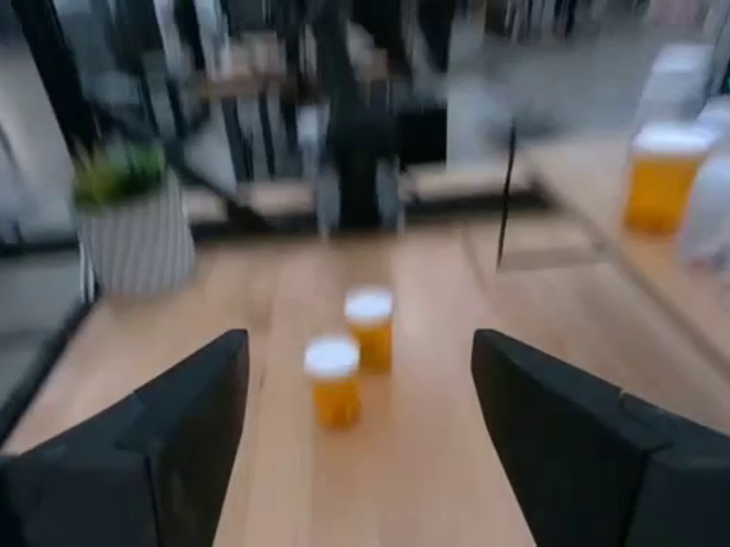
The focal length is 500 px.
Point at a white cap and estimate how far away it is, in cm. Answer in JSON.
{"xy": [330, 351], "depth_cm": 40.6}
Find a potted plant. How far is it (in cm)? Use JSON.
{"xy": [134, 230], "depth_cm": 57.2}
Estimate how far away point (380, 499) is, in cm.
36.2
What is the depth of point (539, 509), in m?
0.08
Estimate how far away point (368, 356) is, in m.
0.47
